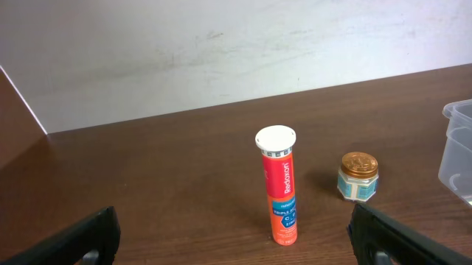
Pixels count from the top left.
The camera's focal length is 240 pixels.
How far apart are the jaw tips and the small gold-lidded jar seen at (358, 172), in mm? A rough figure will do. Just the number.
Answer: 225
Can you see if the container seen at (276, 137) is left of the fingertips?
Answer: Nope.
After going 55 mm forward, am I still short of the container seen at (276, 137)?
Answer: Yep.
